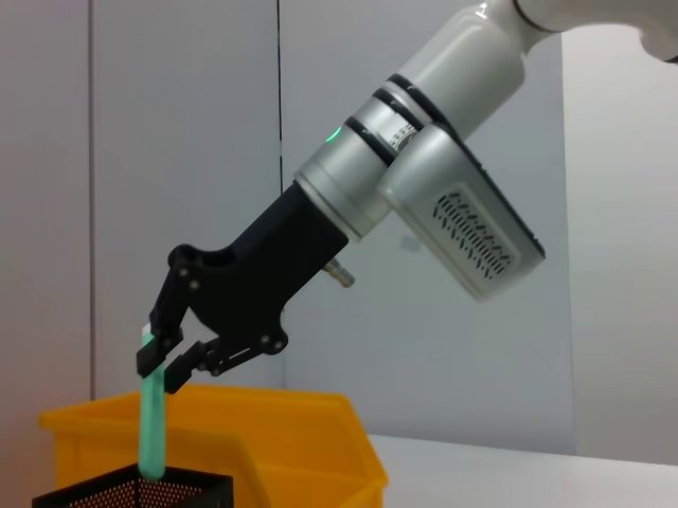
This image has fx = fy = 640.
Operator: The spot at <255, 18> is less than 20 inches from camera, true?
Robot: No.
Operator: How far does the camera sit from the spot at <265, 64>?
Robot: Looks like 926 millimeters.
